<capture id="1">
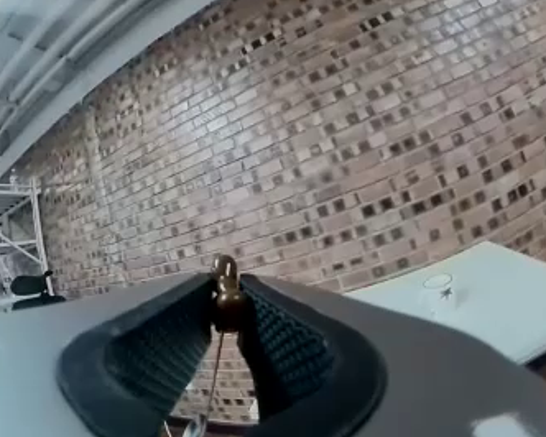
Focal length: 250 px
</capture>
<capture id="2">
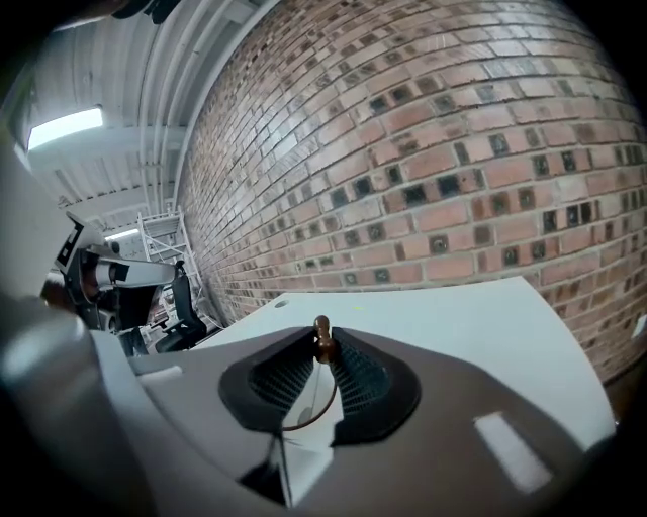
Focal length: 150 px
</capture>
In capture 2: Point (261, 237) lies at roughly 26.2 in from the camera.
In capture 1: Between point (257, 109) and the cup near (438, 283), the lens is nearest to the cup near (438, 283).
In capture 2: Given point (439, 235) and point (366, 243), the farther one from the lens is point (366, 243).
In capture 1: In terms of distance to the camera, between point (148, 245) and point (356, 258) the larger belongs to point (148, 245).
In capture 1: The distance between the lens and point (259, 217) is 43.2 in.
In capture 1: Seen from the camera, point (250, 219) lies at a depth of 43.6 in.
